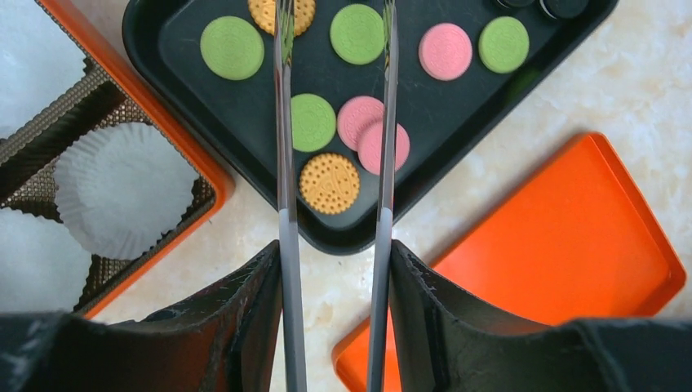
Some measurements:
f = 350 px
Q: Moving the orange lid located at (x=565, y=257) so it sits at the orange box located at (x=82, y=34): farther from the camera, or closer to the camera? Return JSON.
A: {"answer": "closer"}
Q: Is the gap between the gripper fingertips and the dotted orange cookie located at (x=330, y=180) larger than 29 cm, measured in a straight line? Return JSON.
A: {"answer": false}
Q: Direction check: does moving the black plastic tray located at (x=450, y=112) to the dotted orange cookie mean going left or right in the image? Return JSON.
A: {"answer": "left"}
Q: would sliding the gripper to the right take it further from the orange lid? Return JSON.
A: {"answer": false}
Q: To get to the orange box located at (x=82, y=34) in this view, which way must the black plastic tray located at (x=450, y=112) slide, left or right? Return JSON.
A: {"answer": "left"}
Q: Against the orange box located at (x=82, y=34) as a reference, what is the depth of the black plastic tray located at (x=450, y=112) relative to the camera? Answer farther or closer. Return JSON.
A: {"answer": "farther"}
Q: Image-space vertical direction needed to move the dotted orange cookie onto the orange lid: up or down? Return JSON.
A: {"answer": "down"}
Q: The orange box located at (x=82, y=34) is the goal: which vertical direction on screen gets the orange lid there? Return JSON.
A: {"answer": "up"}
